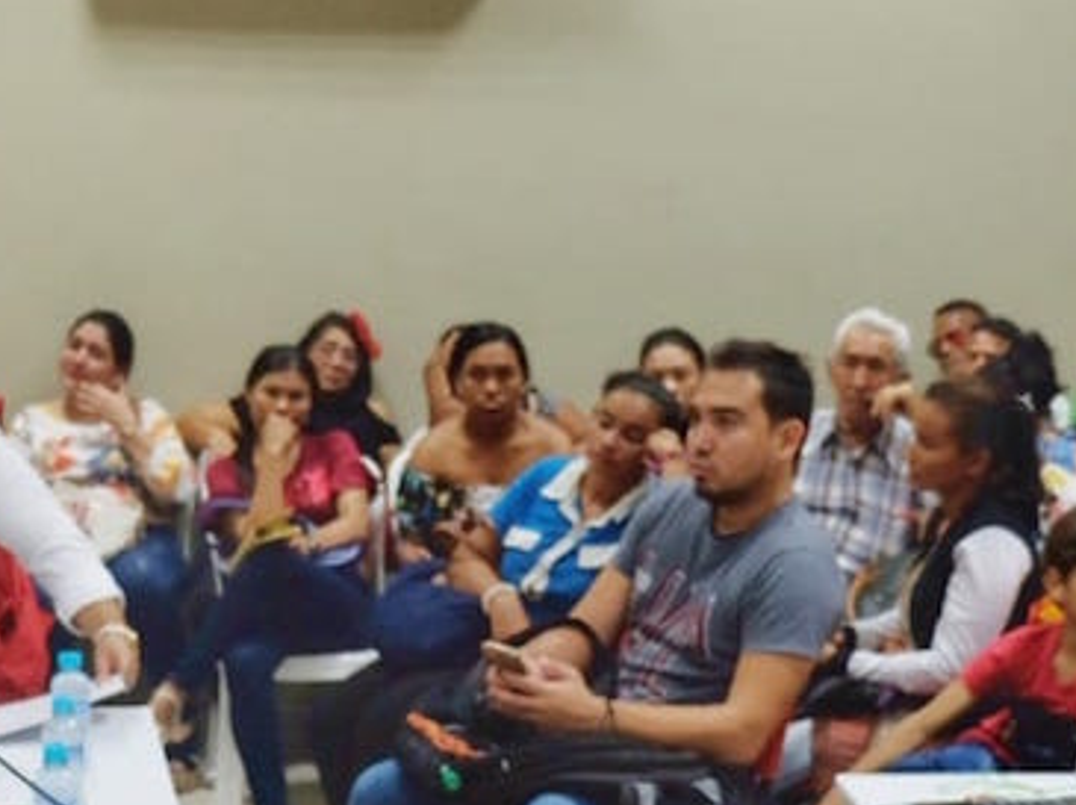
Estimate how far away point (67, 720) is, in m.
3.369
